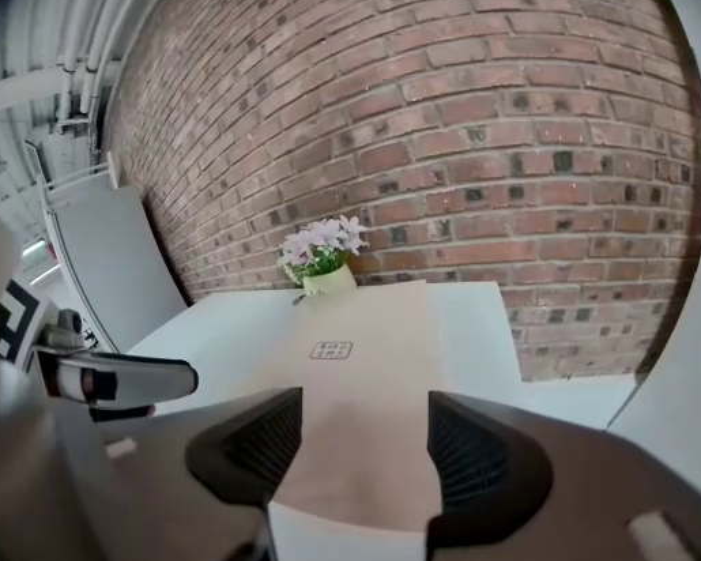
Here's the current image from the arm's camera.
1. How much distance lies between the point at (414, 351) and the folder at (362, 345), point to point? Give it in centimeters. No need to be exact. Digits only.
6
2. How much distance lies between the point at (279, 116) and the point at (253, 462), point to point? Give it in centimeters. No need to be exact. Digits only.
63
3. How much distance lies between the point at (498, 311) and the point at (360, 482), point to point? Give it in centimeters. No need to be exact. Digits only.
31
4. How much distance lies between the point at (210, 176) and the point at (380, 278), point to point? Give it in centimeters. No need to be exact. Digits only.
69
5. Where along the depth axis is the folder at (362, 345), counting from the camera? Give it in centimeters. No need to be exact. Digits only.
23
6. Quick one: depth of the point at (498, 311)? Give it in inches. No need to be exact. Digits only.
11
